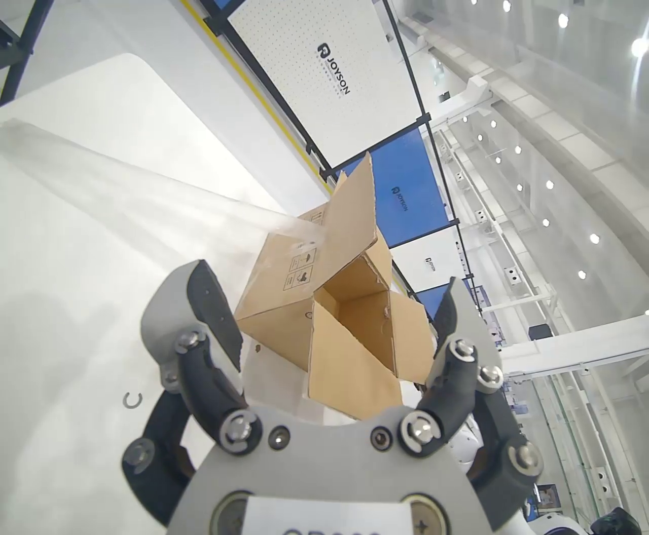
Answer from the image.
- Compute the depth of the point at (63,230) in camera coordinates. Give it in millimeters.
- 239 millimeters.
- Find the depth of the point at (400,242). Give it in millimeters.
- 3474 millimeters.
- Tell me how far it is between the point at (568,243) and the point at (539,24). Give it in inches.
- 190.6 inches.
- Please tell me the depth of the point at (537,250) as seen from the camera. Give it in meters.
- 5.909 meters.
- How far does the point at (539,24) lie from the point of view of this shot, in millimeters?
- 4413 millimeters.
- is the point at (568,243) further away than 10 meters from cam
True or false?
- False.
